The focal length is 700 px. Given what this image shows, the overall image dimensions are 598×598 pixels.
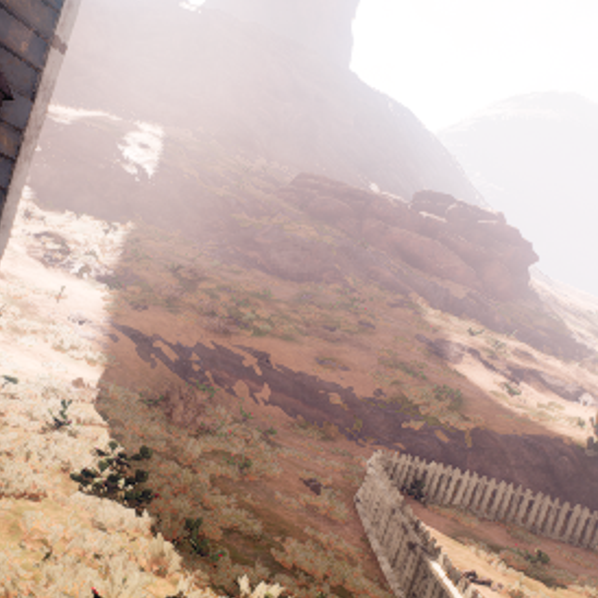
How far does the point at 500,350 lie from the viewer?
35363mm

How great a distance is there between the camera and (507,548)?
48.6 ft

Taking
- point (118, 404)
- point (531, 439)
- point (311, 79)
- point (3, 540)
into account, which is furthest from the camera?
point (311, 79)

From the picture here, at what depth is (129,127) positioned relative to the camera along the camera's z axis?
2030 inches

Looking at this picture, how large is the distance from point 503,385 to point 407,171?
4780 cm

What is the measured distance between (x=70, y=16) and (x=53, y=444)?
23.7 feet

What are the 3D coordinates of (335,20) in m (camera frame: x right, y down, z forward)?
(3.44, -31.25, 82.58)

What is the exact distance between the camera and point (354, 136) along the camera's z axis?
237ft

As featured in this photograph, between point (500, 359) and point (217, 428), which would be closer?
point (217, 428)

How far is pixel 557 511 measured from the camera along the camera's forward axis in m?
19.7

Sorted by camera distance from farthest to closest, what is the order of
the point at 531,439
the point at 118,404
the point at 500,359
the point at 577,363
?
the point at 577,363 → the point at 500,359 → the point at 531,439 → the point at 118,404

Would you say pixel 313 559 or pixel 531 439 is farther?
pixel 531 439

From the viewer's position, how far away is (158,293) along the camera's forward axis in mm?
26766

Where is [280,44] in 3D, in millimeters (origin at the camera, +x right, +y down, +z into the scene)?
(-2375, -25833, 73573)

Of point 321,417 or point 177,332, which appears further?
point 177,332

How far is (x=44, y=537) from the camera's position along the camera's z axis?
23.6ft

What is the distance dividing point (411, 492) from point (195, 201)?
1196 inches

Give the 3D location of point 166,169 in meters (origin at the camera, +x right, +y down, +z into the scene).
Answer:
(-8.72, -8.36, 44.97)

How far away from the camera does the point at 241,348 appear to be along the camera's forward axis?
23808 mm

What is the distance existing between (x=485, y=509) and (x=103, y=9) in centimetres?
6037

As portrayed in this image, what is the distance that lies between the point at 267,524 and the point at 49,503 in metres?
3.66

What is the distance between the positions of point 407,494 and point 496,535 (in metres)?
1.99

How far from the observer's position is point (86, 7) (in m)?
62.6
